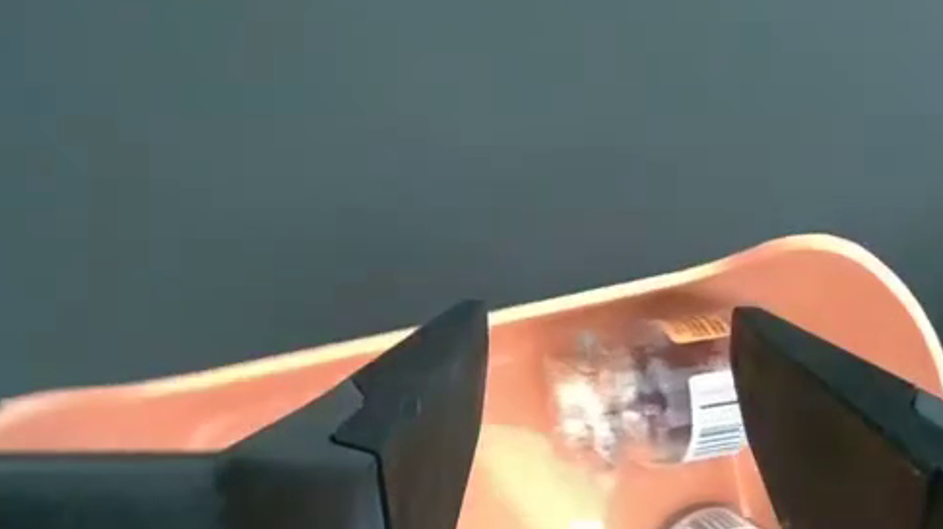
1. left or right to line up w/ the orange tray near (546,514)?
Left.
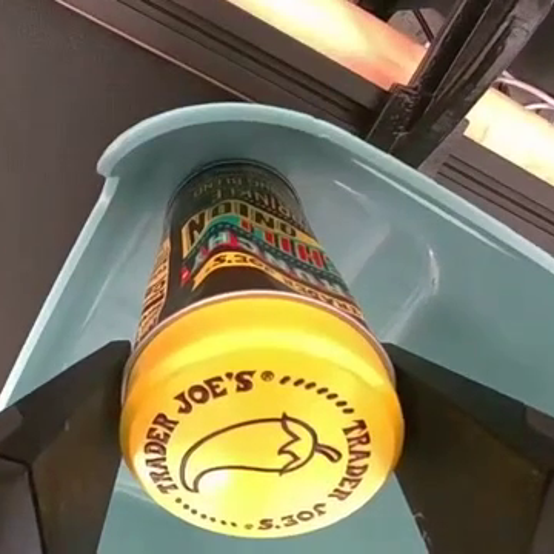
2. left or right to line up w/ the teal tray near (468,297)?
Right.
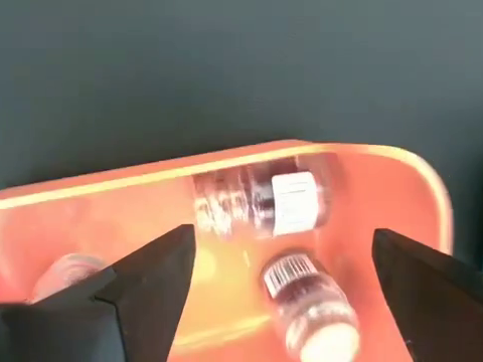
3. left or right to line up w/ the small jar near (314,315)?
Right.
